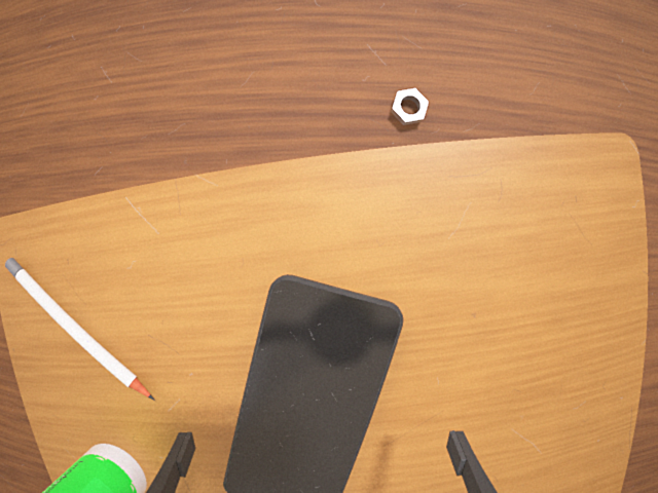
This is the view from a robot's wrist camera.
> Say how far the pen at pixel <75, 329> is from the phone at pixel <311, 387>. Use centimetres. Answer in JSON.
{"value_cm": 14.6}
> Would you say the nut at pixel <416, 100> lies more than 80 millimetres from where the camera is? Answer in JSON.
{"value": true}
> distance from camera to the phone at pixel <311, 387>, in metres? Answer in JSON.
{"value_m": 0.207}
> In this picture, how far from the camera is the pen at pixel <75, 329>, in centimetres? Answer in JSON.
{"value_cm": 21.1}
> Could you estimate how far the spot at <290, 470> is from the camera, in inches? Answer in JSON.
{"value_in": 8.3}
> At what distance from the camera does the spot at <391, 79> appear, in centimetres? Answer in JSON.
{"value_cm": 20.3}
